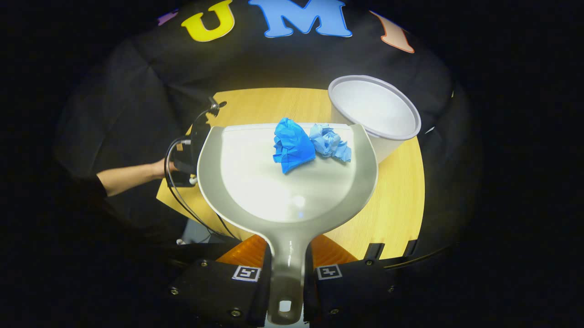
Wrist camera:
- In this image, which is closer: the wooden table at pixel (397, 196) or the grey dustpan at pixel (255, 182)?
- the grey dustpan
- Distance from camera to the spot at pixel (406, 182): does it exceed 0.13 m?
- yes
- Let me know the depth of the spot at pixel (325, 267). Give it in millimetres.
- 70 mm
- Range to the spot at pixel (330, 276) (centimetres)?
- 6.2 cm
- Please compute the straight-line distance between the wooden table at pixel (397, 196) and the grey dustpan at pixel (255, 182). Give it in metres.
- 0.354 m
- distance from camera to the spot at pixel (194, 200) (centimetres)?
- 35.5 cm
